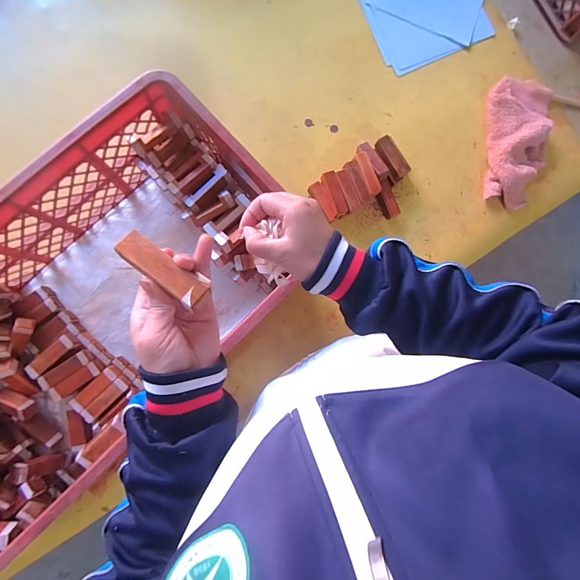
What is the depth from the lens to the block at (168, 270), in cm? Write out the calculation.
Edges: (123, 238), (202, 297)
Physical size across the view ≈ 7.7 cm
Apparent size = sqrt((202 - 123)^2 + (297 - 238)^2) = 99 px
Focal length ≈ 330 px
Depth = focal length * physical size / apparent size = 330 * 7.7 / 99 = 25.7 cm
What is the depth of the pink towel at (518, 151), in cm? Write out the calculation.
Edges: (519, 79), (514, 210)
Physical size across the view ≈ 25.9 cm
Apparent size = sqrt((519 - 514)^2 + (210 - 79)^2) = 131 px
Depth = focal length * physical size / apparent size = 330 * 25.9 / 131 = 65.2 cm
